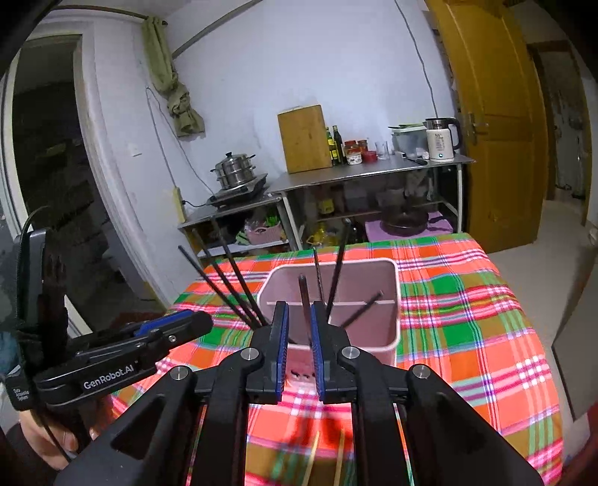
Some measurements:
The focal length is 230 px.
Find the depth of the surface at x=360, y=380. Give it in meters. Digits only.

0.07

quick q: the surface at x=214, y=140 under 3 meters from the cam? Return a boolean.

True

What's farther from the viewpoint: the surface at x=207, y=156 or the surface at x=355, y=326?

surface at x=207, y=156

